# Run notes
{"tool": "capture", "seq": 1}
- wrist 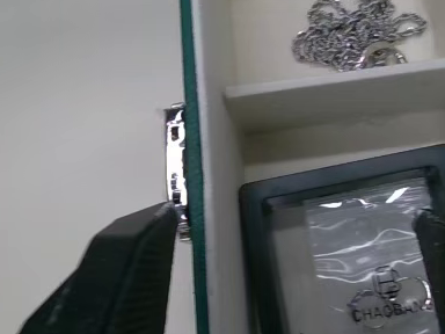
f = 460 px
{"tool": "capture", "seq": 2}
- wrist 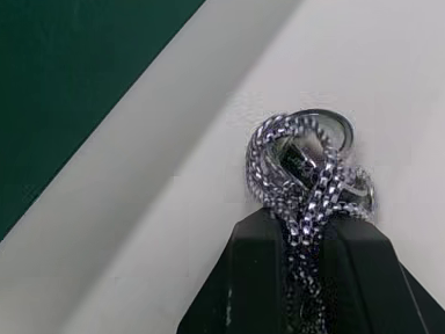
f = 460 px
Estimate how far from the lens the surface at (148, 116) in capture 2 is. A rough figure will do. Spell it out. one hundred twenty-one millimetres
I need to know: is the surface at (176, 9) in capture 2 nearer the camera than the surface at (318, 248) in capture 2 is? no
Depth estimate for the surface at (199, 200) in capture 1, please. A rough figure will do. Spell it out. one hundred three millimetres
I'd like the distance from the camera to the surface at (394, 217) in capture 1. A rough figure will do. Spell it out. one hundred thirty-seven millimetres
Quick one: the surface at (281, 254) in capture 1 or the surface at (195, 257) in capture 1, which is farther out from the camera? the surface at (281, 254) in capture 1
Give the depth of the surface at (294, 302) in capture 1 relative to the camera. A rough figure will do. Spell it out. one hundred thirty-seven millimetres
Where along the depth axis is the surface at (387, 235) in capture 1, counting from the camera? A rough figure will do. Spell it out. one hundred thirty-six millimetres
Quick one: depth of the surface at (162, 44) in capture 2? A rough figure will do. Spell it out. one hundred thirty-one millimetres
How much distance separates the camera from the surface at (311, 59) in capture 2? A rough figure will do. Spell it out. one hundred twenty-six millimetres
